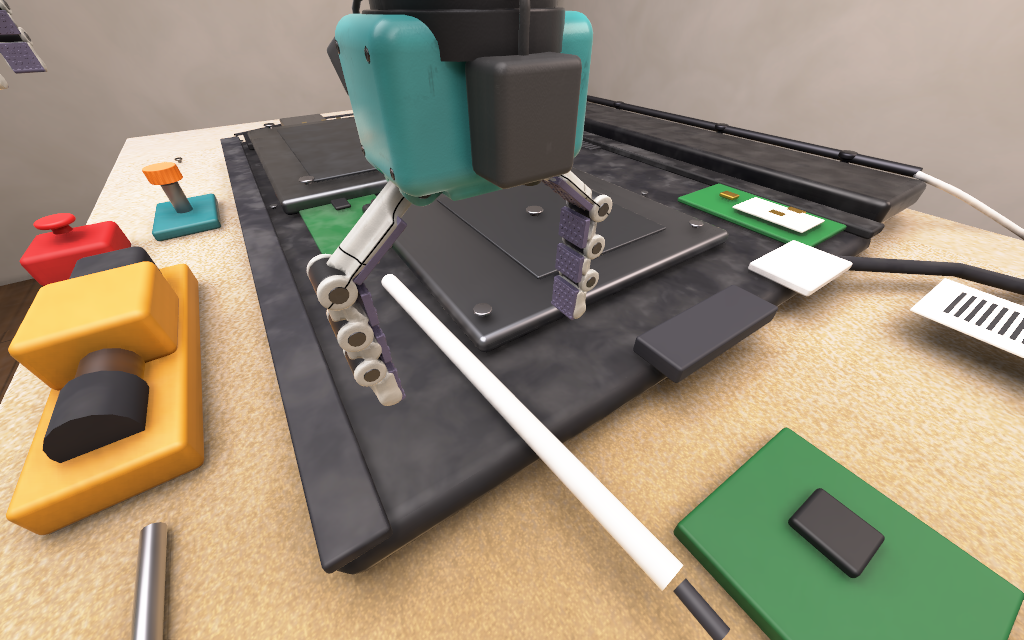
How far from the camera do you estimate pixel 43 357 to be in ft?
0.998

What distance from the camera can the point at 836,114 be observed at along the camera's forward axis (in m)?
1.595

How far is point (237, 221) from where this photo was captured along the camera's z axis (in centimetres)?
65.5

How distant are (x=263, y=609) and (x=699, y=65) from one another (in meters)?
2.575

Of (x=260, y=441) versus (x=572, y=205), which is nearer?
(x=572, y=205)

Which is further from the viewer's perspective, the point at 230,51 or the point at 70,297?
the point at 230,51

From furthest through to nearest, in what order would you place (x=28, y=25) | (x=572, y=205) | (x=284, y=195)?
(x=28, y=25) → (x=284, y=195) → (x=572, y=205)

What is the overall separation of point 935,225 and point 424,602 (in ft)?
2.969

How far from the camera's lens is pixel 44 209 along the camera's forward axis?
5.853 feet

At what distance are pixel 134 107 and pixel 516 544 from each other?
2604 millimetres

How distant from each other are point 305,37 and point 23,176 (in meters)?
1.423

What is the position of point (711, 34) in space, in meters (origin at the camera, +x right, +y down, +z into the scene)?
(0.996, -1.425, 1.877)

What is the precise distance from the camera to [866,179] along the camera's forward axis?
0.587 m

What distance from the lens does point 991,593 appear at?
22.2 cm

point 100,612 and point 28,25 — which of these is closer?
point 100,612

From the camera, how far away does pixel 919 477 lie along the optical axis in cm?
29.2

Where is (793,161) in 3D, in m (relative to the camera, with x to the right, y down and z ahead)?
(0.491, -0.277, 0.657)

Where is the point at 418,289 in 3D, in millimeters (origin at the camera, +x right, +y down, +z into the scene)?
(-108, -35, 434)

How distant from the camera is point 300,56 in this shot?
1.998 m

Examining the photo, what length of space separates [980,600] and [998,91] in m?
1.913

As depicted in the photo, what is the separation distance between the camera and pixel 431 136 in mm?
123

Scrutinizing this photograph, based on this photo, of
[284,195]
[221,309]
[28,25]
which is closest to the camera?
[221,309]

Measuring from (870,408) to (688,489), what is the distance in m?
0.205
